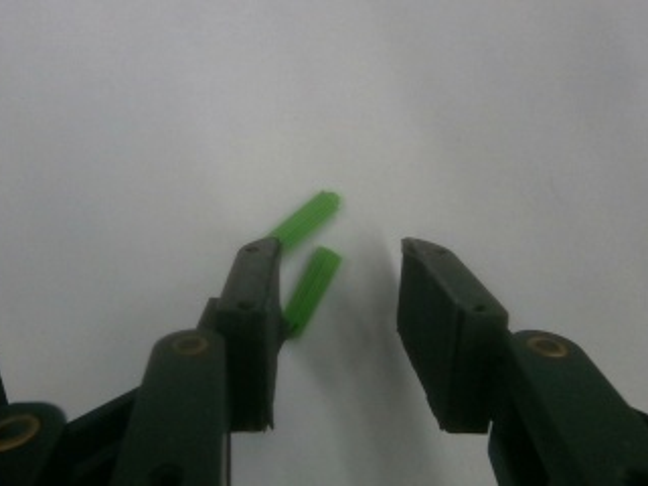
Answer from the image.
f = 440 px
Determine whether the point at column 553, row 337 is positioned at a distance of less than 30 millimeters from the camera.
Nope

What's the range from the camera to the point at column 278, row 73? [mm] Reply in plain English.
Estimated at 121 millimeters.

How far back from the lens is the point at column 67, row 47? [mm] Reply in plain English.
120 millimeters or so.

